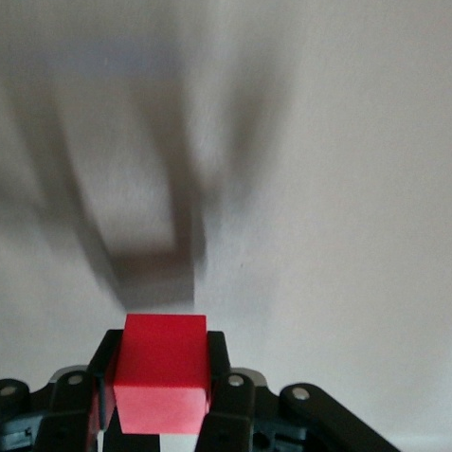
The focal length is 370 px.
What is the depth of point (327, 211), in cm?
16.1
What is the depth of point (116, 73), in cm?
11.8
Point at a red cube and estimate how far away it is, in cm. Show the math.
Pixel: (162, 371)
Opposite edges: (161, 315), (161, 433)
Size in the image = 433 - 315 = 118 px
Physical size: about 4.6 cm
Depth = focal length * physical size / size in the image = 370 * 4.6 / 118 = 14.4 cm
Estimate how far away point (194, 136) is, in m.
0.134
